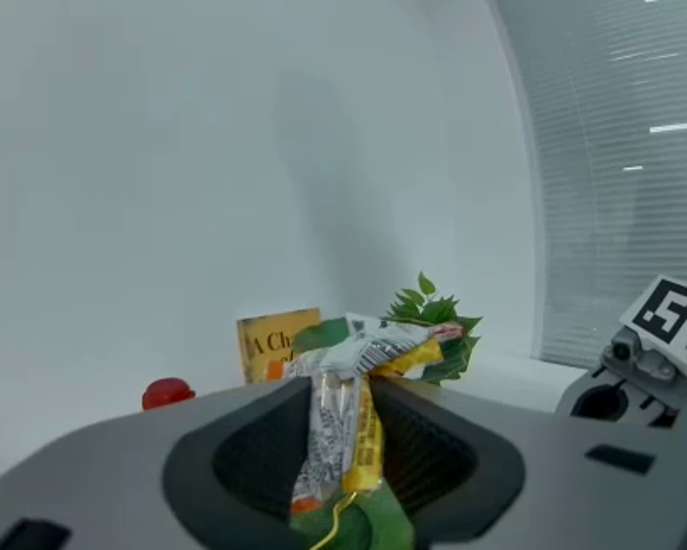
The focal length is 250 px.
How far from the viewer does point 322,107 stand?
52.0 cm

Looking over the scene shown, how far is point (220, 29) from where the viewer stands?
1.193 ft

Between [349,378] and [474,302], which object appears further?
[474,302]

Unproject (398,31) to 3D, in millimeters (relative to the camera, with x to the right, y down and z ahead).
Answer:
(201, -862, 673)

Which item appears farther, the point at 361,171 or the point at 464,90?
the point at 464,90

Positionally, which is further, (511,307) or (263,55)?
(511,307)

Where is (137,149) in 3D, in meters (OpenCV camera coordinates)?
(-0.337, -0.200, 0.320)

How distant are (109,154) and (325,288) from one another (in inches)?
18.53

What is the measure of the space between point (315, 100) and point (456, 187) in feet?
1.898

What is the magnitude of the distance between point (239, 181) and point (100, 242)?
0.837 feet

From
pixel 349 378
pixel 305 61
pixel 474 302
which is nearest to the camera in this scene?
pixel 349 378

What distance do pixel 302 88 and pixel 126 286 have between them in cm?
53.0

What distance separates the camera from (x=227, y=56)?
38.4 centimetres

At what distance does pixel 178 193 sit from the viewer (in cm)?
36.8

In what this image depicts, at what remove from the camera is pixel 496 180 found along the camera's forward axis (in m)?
0.740

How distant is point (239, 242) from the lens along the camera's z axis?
43.4 centimetres

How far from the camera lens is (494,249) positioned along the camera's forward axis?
0.770 m

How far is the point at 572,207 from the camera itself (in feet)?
1.937

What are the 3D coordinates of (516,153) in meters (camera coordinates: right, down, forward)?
(0.563, -0.385, 0.679)

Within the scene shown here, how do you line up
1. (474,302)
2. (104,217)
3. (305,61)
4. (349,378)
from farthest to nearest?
(474,302) → (305,61) → (104,217) → (349,378)

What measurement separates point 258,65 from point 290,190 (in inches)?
11.38

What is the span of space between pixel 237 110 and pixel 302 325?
1.431ft

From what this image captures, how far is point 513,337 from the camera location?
742 mm
